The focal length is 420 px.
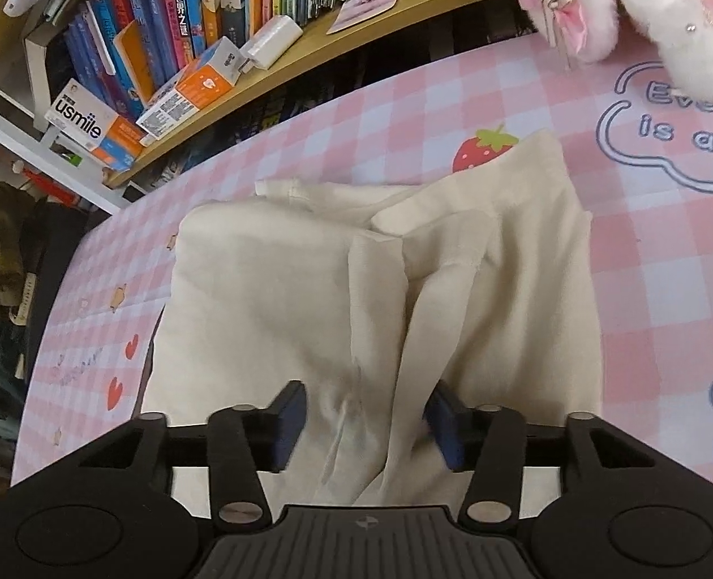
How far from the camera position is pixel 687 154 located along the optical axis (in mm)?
139

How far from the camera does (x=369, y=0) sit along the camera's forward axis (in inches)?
11.30

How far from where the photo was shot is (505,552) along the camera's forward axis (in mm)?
48

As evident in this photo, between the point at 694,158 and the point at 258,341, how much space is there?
0.676 feet

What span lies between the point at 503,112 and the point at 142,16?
0.39m

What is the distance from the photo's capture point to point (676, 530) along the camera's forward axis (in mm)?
42

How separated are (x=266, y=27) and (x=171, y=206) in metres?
0.21

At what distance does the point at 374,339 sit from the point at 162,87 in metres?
0.45

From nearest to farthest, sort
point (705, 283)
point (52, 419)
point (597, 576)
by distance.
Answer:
point (597, 576) → point (705, 283) → point (52, 419)

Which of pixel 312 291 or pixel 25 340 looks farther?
pixel 25 340

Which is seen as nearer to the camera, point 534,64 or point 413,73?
point 534,64

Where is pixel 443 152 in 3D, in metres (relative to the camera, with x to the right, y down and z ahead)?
(0.049, -0.077, 0.225)

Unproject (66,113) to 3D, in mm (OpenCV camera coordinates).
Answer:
(-355, -214, 394)

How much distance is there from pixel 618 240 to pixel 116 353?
1.354 feet

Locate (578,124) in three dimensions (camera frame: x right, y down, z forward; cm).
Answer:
(11.1, -8.3, 18.0)

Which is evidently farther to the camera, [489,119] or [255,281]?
[489,119]

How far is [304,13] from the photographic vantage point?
329 millimetres

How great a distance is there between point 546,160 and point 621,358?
0.262 ft

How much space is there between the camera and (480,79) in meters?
0.23

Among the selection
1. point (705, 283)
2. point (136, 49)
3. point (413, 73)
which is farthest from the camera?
point (136, 49)

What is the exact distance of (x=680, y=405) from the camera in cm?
11.0

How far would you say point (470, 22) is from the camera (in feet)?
1.02

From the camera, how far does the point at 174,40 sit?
0.37m
